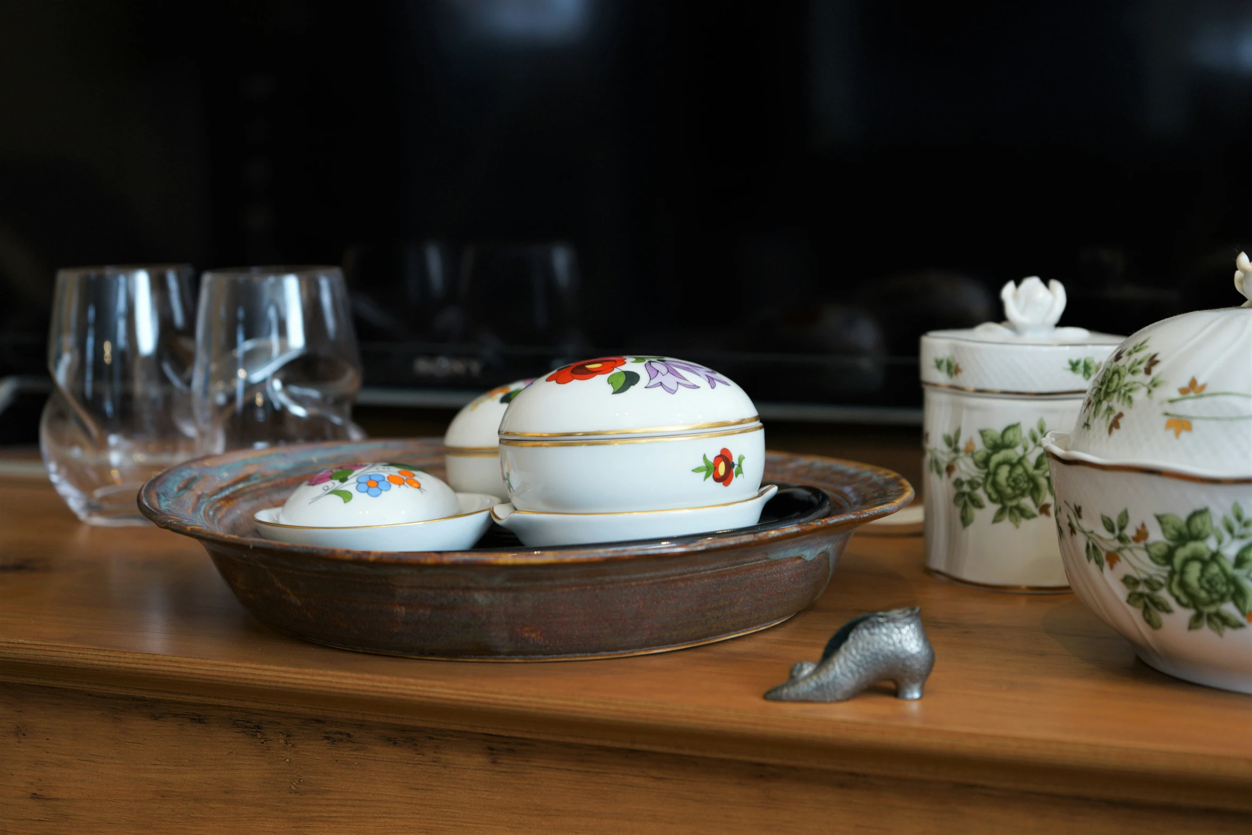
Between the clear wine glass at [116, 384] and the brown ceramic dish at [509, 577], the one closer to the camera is the brown ceramic dish.
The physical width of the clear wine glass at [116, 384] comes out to 0.07 meters.
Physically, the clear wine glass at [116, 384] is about 0.13 meters in length.
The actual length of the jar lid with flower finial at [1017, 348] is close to 0.08 meters.
